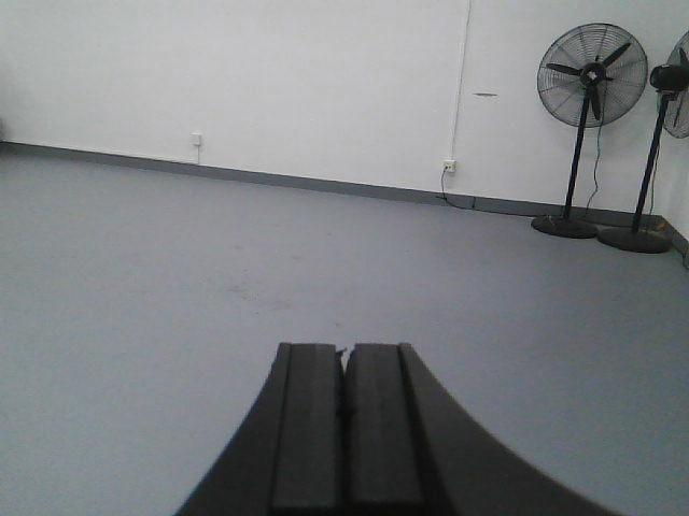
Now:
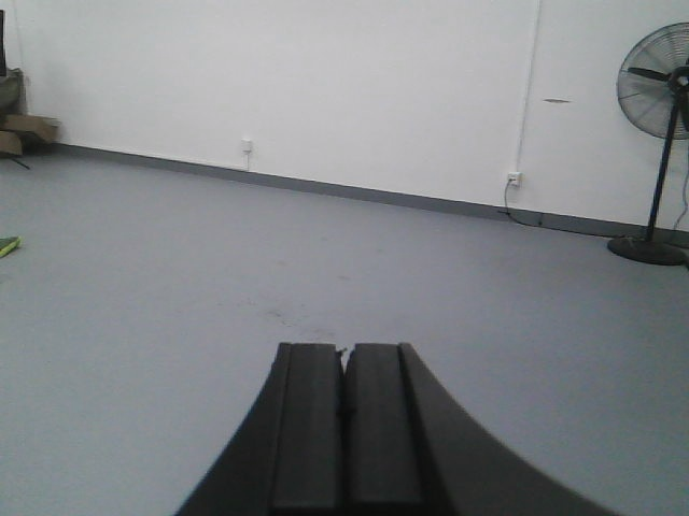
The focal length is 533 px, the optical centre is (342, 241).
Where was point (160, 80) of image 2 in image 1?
[106, 75]
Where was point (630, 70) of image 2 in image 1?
[548, 66]
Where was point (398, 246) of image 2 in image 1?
[347, 230]
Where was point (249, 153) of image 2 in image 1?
[199, 147]
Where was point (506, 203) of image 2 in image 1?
[443, 189]
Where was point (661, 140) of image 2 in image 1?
[575, 128]
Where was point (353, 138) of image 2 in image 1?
[300, 130]
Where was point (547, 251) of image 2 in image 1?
[480, 230]
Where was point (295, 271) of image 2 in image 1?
[252, 254]
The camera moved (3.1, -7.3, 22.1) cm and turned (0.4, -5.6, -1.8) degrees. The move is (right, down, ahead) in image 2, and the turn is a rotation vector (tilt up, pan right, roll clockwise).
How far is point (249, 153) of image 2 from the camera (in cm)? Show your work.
Same point in image 1: (199, 147)
Lens distortion: small
With the camera's turn undone = (199, 147) rotated by (-0.4, 5.6, 1.8) degrees = (257, 149)
Disparity in x = 257 - 249 = 8 px, too small to triangulate
Estimated depth ≈ 424.9 cm
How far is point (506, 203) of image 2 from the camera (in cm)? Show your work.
Same point in image 1: (443, 189)
Lens distortion: small
With the camera's turn undone = (443, 189) rotated by (-0.4, 5.6, 1.8) degrees = (500, 196)
Disparity in y = 196 - 203 = -7 px, too small to triangulate
Estimated depth ≈ 356.6 cm
